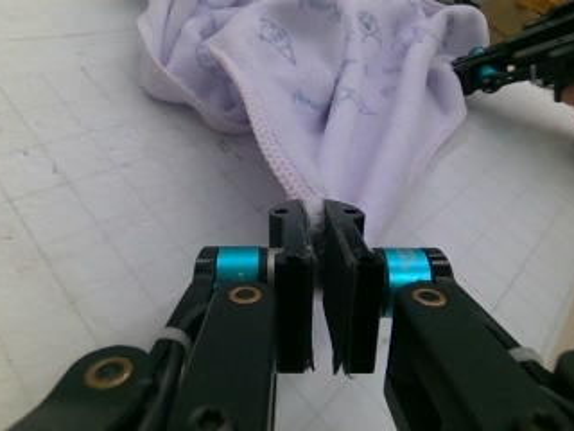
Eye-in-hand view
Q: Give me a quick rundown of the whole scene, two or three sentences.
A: A black gripper with blue metallic parts is in the foreground, with its jaws at the edge of a pale purple printed cloth. The cloth lies bunched over a white surface marked with lines. Another black arm with a bit of blue reaches the cloth from the right.
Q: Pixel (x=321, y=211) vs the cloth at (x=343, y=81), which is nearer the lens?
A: pixel (x=321, y=211)
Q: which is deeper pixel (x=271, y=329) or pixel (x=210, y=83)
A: pixel (x=210, y=83)
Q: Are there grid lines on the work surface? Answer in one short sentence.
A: Yes, the surface has a faint grid of lines on it.
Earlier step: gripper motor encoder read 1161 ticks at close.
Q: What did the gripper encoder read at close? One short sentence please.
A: The gripper encoder read 1161 ticks at close.
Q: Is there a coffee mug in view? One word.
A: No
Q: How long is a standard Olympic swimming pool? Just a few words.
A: 50 metres long
